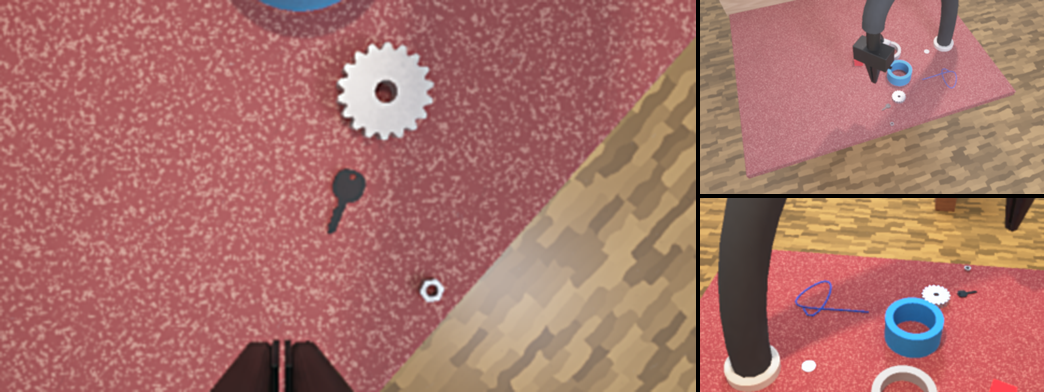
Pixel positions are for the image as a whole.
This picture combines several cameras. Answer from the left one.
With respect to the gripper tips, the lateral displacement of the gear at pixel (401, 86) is 3 inches to the right.
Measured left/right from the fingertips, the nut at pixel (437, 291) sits 4 inches to the right.
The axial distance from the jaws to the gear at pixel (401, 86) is 6 inches.
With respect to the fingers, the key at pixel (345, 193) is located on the right.
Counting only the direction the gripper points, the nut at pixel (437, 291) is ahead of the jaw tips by 7 inches.
